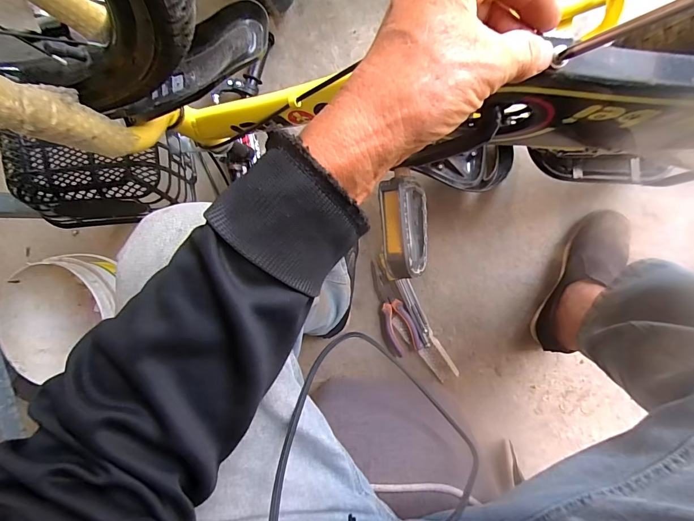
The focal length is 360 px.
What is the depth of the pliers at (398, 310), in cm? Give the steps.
Edges: (372, 262), (409, 350)
Actual size across the view ≈ 18.6 cm
Apparent size = √((409 − 372)² + (350 − 262)²) = 95 px
Distance from the camera = focal length × actual size / apparent size = 360 × 18.6 / 95 = 70.5 cm
